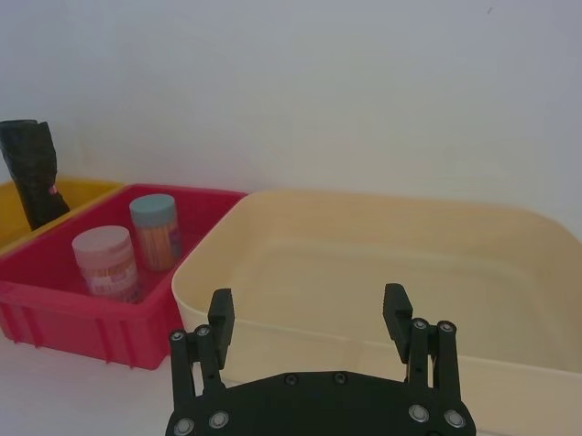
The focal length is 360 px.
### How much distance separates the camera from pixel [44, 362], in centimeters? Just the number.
31.3

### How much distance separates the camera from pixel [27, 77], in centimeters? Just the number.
49.3

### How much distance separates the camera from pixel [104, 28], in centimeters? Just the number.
44.1

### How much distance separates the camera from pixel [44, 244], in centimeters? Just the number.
36.8

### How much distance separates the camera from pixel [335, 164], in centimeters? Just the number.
45.0

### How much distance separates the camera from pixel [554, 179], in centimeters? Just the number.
40.2

